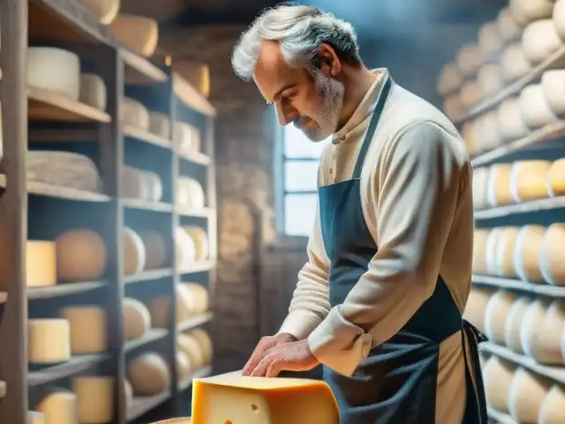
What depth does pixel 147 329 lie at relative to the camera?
4.97 metres

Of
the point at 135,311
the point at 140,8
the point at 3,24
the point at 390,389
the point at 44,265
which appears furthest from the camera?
the point at 140,8

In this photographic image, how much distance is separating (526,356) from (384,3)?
9.47 feet

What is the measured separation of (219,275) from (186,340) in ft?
3.13

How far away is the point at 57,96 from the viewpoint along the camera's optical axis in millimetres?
3603

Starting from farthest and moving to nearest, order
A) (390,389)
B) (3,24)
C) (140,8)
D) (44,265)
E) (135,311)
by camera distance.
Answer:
(140,8) > (135,311) > (44,265) > (3,24) > (390,389)

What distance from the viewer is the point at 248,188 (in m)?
6.73

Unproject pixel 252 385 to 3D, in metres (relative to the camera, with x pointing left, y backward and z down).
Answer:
(0.05, -1.71, 0.32)

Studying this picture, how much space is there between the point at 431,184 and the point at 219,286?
4985 mm

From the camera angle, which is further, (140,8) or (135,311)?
(140,8)

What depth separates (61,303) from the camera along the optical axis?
444cm

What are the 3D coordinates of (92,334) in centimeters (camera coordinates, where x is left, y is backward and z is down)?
(84, -422, 55)

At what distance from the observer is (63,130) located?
440 cm

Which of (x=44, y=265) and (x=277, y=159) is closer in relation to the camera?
(x=44, y=265)

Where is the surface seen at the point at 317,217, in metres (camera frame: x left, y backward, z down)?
(-0.09, -2.29, 0.01)

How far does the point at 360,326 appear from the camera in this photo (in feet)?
5.93

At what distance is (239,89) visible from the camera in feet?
22.3

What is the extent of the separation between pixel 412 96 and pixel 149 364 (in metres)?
3.30

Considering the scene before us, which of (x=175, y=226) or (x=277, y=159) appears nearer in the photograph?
(x=175, y=226)

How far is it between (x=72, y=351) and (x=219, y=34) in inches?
128

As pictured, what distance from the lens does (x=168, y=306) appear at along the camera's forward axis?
5384mm

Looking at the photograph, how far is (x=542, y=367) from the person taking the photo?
3.84 metres

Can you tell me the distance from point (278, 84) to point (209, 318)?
434 cm
